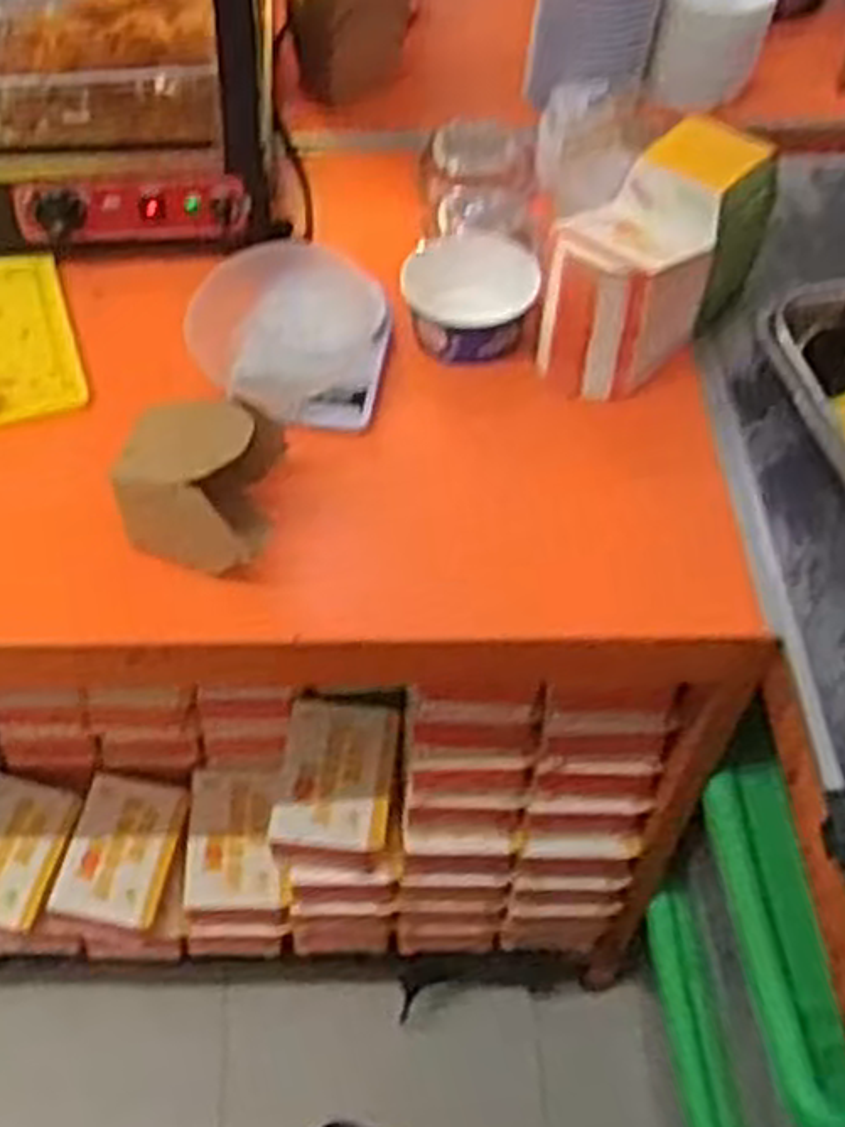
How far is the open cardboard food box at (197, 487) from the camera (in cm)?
104.1
